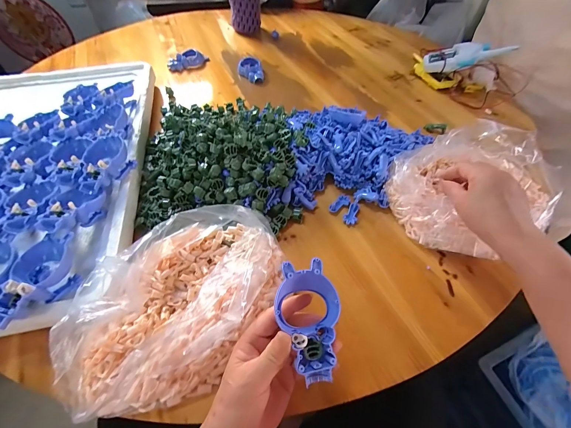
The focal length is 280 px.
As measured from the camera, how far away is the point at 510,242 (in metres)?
0.275

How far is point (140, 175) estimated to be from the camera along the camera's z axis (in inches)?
17.44

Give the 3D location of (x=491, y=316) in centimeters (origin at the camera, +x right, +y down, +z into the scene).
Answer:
(24.0, 11.9, 32.3)

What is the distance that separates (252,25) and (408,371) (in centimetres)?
93.5

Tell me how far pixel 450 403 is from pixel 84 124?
1053mm

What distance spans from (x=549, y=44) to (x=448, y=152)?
429 millimetres

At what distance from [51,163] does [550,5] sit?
93.0cm

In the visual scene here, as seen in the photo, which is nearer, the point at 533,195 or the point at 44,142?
the point at 533,195

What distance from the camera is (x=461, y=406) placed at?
0.727m

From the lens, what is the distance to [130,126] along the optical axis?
0.472 meters

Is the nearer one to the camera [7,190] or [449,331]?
[449,331]

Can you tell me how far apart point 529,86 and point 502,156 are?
35.9 centimetres

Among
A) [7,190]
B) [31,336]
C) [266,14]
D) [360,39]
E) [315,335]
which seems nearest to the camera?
[315,335]

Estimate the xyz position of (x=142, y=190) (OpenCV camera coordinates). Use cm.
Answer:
(-22.1, -3.6, 43.0)

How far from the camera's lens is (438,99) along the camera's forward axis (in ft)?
2.015

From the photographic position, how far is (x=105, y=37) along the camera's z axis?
807mm

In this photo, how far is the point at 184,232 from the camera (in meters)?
0.347

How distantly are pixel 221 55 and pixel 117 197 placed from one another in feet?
1.790

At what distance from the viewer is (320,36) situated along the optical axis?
0.831 metres

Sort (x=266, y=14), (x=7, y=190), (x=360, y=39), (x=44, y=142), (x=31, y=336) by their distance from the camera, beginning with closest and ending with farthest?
(x=31, y=336) < (x=7, y=190) < (x=44, y=142) < (x=360, y=39) < (x=266, y=14)

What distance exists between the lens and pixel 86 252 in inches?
13.51

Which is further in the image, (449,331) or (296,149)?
(296,149)

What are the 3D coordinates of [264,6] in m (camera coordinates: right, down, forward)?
(-0.076, -0.747, 0.997)
